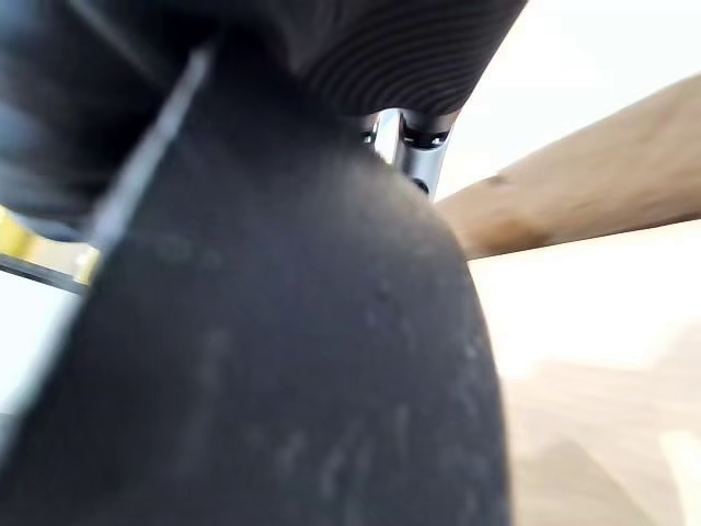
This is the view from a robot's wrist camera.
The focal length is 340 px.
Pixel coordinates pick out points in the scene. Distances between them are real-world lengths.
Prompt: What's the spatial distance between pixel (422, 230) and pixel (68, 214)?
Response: 6.5 cm.

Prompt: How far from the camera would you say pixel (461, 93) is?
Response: 7.1 cm.

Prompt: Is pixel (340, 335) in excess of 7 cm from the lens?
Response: No.

